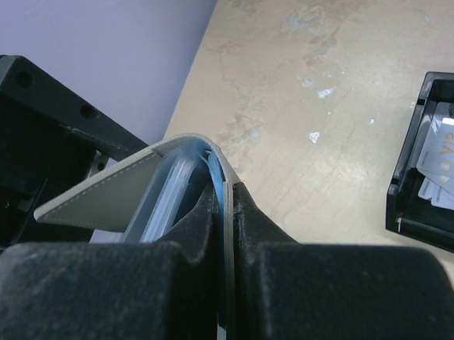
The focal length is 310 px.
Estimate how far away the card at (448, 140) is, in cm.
36.1
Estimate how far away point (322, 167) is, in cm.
45.9
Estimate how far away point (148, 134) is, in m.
0.692
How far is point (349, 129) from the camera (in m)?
0.444
